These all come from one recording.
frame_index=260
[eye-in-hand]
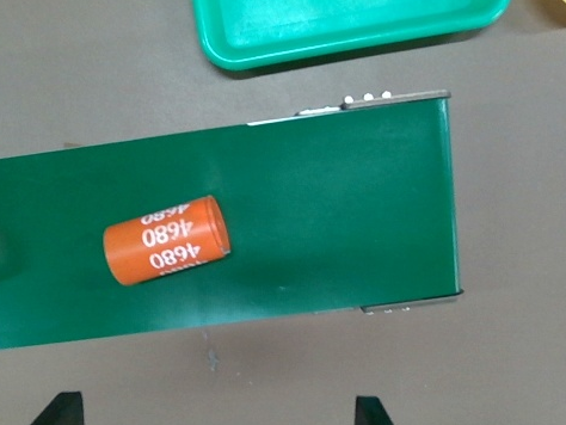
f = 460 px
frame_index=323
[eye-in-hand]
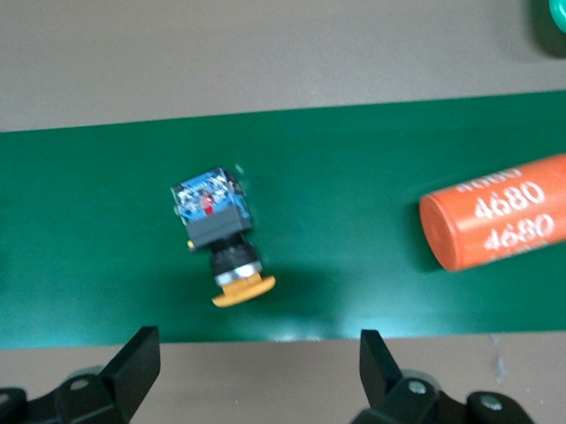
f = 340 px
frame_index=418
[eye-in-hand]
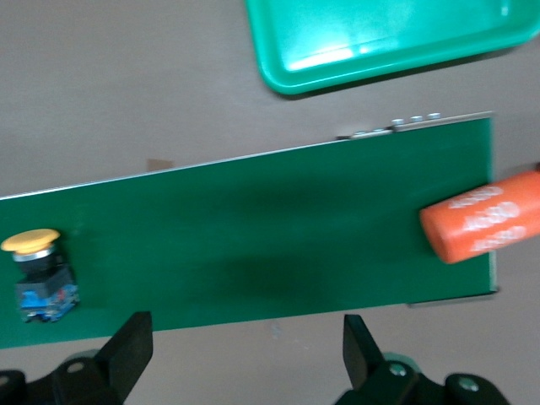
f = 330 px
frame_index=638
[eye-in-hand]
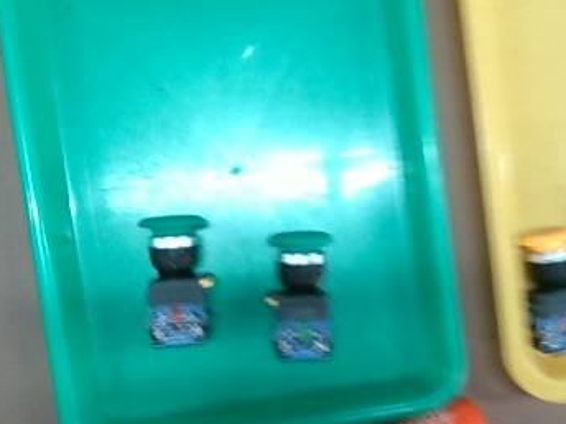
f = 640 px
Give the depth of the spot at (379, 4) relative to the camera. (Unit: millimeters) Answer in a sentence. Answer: The distance between the lens and the spot at (379, 4) is 418 mm.
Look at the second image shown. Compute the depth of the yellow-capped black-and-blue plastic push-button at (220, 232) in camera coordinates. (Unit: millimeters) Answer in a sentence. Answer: The distance from the camera to the yellow-capped black-and-blue plastic push-button at (220, 232) is 202 mm.
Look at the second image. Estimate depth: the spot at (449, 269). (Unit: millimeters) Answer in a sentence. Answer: The distance from the camera to the spot at (449, 269) is 192 mm.
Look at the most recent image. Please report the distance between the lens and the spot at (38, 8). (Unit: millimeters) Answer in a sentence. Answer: The camera depth at the spot at (38, 8) is 409 mm.
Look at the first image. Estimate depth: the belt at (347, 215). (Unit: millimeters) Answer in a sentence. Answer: The distance between the lens and the belt at (347, 215) is 350 mm.
